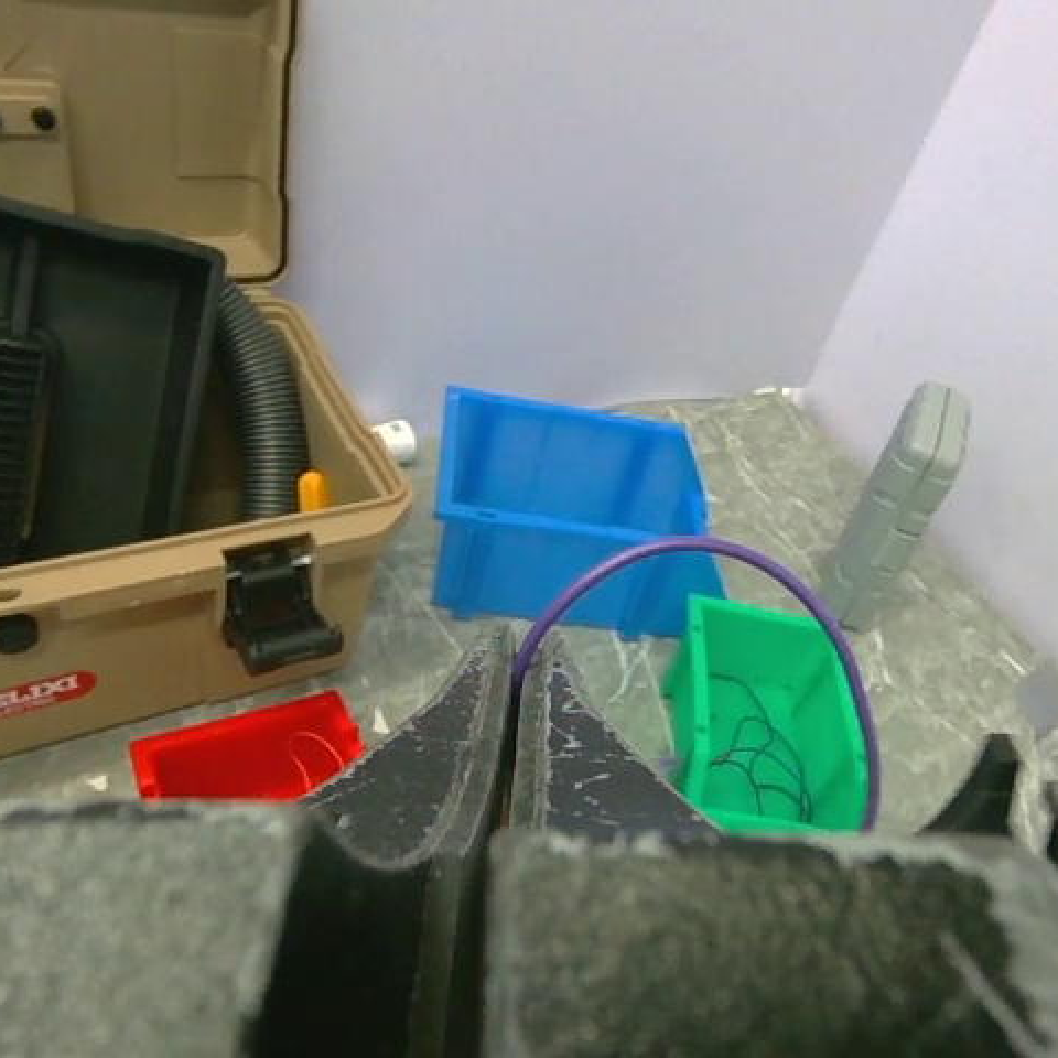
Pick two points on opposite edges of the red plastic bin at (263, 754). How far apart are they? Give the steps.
Actual size ≈ 12.0 cm
Opposite edges: (140, 788), (358, 733)
Size in pixels = √((358 − 140)² + (788 − 733)²) = 225 px
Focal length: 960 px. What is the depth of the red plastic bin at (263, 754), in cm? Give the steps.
Depth = focal length × actual size ÷ size in pixels = 960 × 12.0 ÷ 225 = 51.2 cm
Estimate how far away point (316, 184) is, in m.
0.688
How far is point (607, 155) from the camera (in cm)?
78.4
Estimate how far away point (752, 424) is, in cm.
104.9
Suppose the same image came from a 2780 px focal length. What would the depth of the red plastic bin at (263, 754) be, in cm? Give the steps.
Depth = focal length × actual size ÷ size in pixels = 2780 × 12.0 ÷ 225 = 148.3 cm
